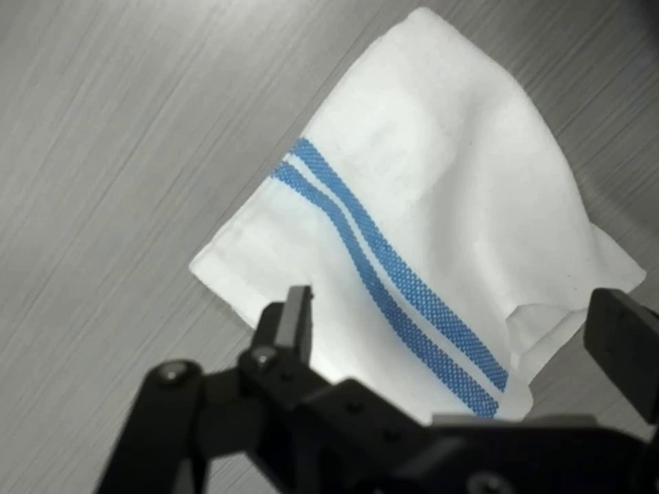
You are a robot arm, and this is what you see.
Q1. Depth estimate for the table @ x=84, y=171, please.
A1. 0.255 m

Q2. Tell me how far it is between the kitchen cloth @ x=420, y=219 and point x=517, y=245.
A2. 0.042 m

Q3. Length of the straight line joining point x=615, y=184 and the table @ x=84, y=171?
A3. 0.251 m

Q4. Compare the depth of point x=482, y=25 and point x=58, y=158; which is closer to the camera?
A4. point x=482, y=25

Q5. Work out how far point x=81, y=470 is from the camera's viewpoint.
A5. 0.327 m

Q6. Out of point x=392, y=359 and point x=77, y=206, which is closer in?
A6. point x=392, y=359

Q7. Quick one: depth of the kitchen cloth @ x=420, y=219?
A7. 0.192 m

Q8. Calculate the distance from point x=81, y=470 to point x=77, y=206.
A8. 0.177 m

